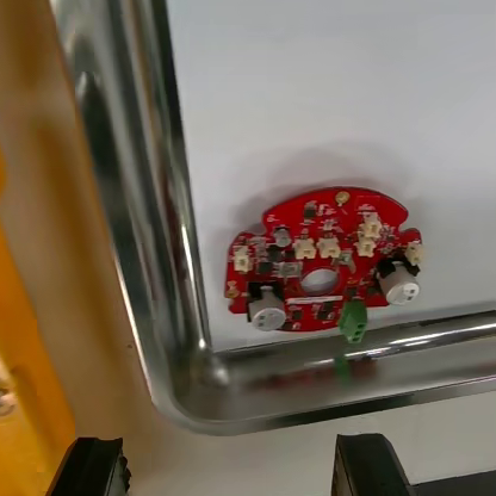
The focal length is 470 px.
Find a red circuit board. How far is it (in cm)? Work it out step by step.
Position in the image: (335, 225)
Endpoints: (228, 298), (400, 226)
Size in pixels = sqrt((400 - 228)^2 + (298 - 226)^2) = 186 px
Real size ≈ 8.5 cm
Distance = focal length * real size / size in pixels = 470 * 8.5 / 186 = 21.5 cm
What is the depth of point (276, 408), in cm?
23.8
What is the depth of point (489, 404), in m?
0.305
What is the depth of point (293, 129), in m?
0.194
